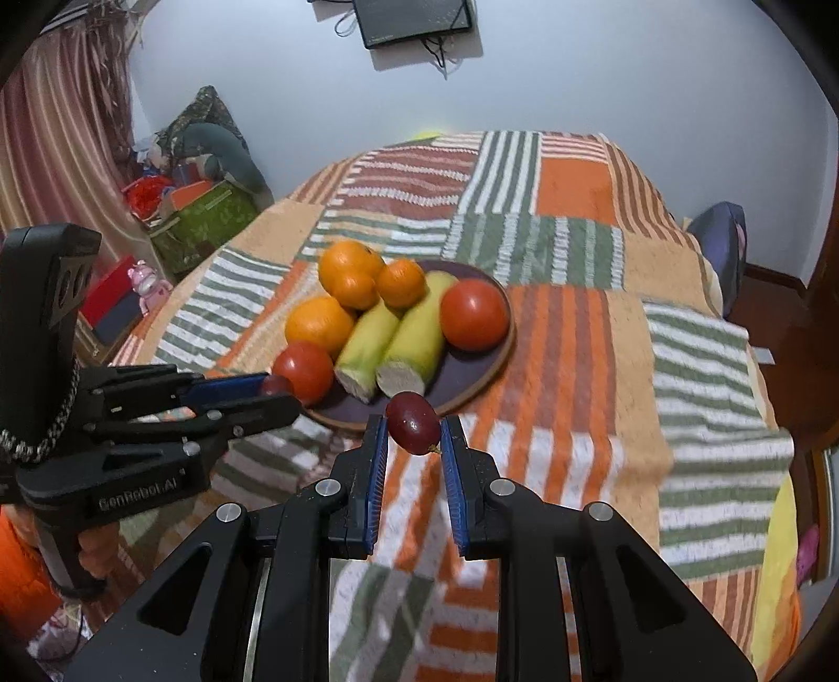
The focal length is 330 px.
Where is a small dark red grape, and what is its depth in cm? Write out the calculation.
Location: (412, 420)
Edge pixels: (406, 391), (420, 454)
Size in pixels = √((420 − 406)² + (454 − 391)²) = 65 px
Physical size ≈ 2.5 cm
Depth = focal length × physical size / size in pixels = 330 × 2.5 / 65 = 12.7 cm
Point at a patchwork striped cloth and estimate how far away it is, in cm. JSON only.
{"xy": [630, 398], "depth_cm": 17.8}
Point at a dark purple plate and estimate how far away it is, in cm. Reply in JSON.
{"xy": [461, 377], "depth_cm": 22.0}
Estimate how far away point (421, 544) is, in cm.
15.0
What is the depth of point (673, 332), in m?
0.200
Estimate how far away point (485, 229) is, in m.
0.373
